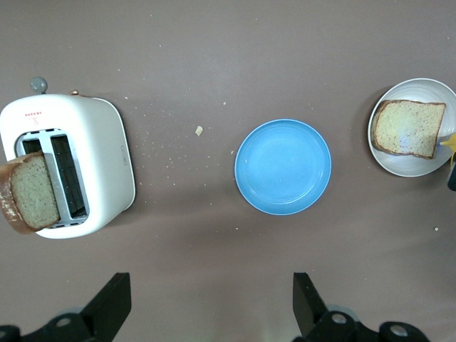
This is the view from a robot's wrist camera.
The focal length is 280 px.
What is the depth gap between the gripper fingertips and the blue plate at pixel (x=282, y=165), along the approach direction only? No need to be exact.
Something like 17 inches.
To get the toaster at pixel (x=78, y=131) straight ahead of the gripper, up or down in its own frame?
Go up.
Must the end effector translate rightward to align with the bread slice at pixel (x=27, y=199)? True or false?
False
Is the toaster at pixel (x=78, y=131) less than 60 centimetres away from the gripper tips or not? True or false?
True
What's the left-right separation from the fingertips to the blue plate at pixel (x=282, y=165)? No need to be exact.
My estimate is 5 inches right.
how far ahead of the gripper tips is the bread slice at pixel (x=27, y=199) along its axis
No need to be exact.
Approximately 8 inches.
